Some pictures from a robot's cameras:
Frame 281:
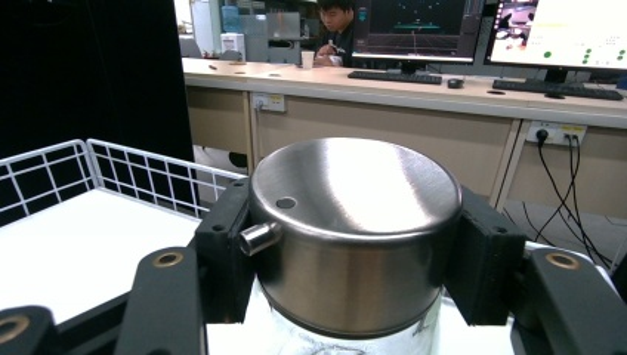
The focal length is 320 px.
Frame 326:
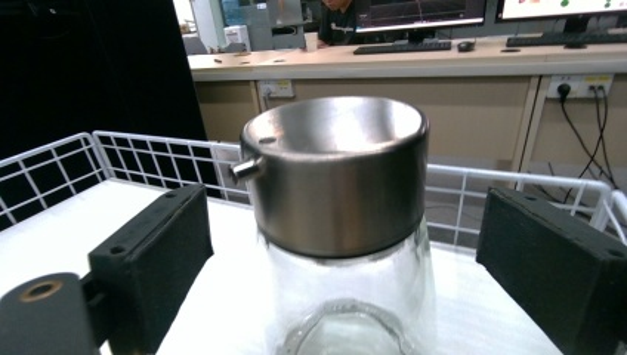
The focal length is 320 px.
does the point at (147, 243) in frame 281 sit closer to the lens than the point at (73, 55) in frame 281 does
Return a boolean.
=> true
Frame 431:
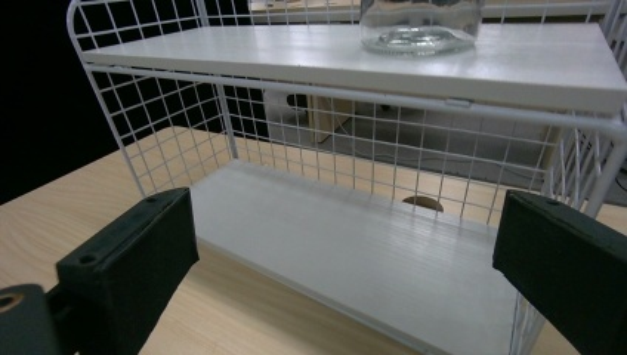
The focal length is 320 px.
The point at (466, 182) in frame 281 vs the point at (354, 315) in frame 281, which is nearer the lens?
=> point at (354, 315) in frame 281
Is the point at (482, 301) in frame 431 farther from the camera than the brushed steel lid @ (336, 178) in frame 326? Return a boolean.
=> true
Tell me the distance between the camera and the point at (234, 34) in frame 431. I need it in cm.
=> 32
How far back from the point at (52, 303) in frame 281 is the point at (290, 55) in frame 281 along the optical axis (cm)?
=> 446
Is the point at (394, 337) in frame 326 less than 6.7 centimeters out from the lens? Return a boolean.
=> false
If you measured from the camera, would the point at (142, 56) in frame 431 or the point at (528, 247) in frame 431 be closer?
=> point at (528, 247) in frame 431
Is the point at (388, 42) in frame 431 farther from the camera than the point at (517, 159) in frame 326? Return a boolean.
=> false
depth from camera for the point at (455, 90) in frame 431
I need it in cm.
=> 14
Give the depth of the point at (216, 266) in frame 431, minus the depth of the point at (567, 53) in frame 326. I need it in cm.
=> -73
